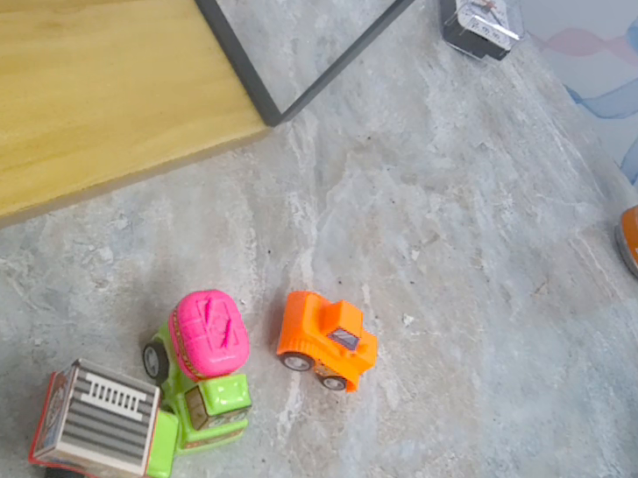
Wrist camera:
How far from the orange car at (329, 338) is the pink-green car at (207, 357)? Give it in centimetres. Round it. Roughly 7 cm.
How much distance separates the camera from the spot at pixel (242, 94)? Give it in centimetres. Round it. Roughly 30 cm.
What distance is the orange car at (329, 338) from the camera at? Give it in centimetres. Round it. Roughly 26 cm.
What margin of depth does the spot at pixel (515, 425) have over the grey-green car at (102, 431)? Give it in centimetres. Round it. Roughly 20 cm.
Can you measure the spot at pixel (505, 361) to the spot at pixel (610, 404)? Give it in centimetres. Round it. Roughly 11 cm.
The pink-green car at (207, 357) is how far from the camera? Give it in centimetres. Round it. Roughly 20 cm.
